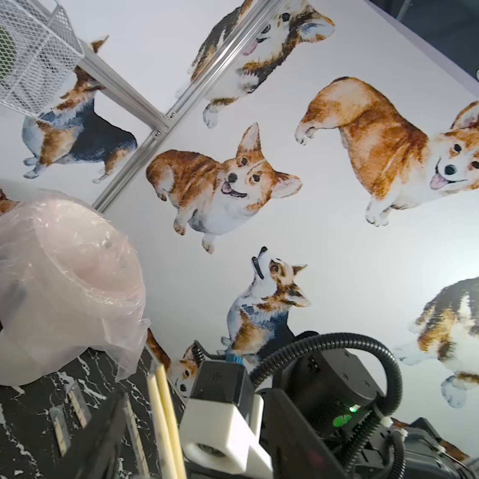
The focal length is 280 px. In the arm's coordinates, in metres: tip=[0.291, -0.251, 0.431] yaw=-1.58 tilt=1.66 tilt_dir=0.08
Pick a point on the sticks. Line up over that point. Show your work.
Sticks: at (166, 433)
Spot straight below the gripper: below the picture
Error right in the picture ~ 0.010 m
Error up in the picture ~ 0.012 m
Picture right, in the arm's axes = (cos(yaw), sin(yaw)) = (cos(-1.58), sin(-1.58)) = (-0.009, -1.000)
Picture up, in the arm's axes = (-sin(yaw), cos(yaw)) = (1.000, -0.009)
Move = error right * picture right + error up * picture up = 0.010 * (-0.009, -1.000) + 0.012 * (1.000, -0.009) = (0.012, -0.010) m
Target = tip + move = (0.291, -0.251) + (0.012, -0.010) = (0.303, -0.261) m
Length of the move = sqrt(0.012**2 + (-0.010)**2) = 0.016 m
Lined up before the move (within 0.02 m)? 0.016 < 0.02, so yes
